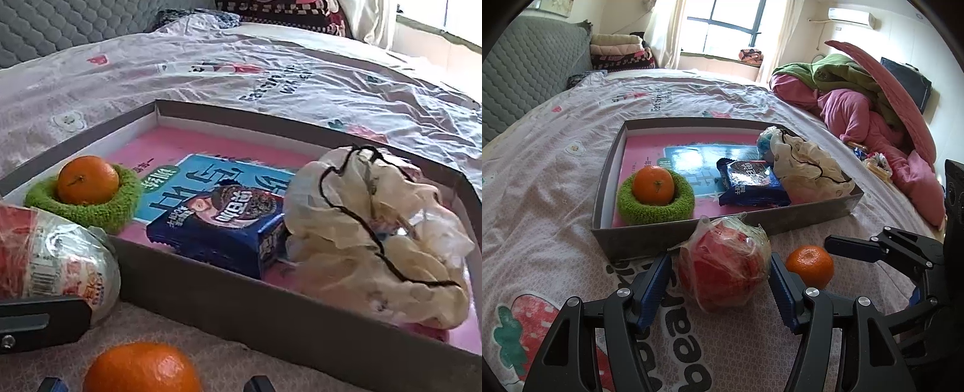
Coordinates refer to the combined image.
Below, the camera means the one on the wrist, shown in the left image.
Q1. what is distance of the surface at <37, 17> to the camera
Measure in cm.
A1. 79.5 centimetres.

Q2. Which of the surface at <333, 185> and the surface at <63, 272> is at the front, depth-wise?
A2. The surface at <63, 272>.

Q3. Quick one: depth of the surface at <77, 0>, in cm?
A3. 91.6 centimetres.

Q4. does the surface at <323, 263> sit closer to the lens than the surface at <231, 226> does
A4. Yes.

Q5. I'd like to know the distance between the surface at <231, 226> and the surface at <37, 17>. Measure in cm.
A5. 92.5 centimetres.

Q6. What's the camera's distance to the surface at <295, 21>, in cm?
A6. 176.9 centimetres.

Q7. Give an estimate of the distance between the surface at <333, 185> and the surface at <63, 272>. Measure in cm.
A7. 12.4 centimetres.

